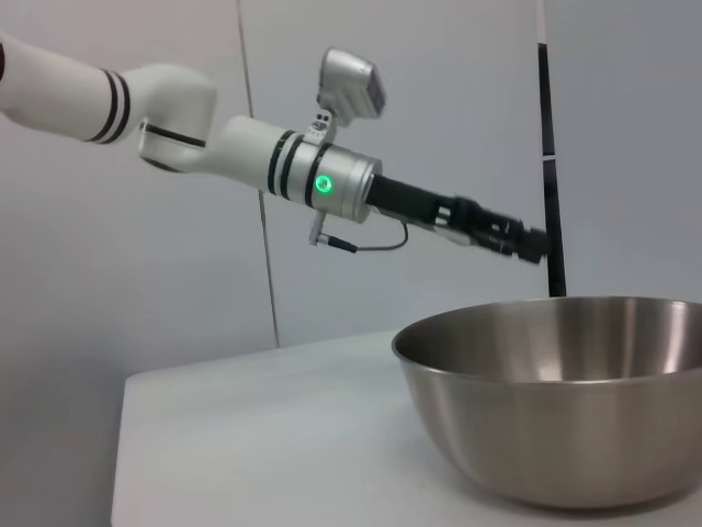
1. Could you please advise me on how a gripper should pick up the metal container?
Pinch its rim firmly from above and keep it level while lifting.
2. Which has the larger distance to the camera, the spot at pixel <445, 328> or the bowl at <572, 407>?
The spot at pixel <445, 328>
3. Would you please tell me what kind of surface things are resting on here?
They are resting on a plain white tabletop.
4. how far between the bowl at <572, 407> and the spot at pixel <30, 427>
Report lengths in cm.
65.5 cm
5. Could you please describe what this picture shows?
A white and silver robot arm with a black gripper and a glowing green ring reaches out near a shiny metal bowl on a white surface, with pale grey panels behind.
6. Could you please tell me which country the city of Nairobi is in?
Kenya
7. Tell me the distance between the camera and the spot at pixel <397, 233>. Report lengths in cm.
87.9 cm
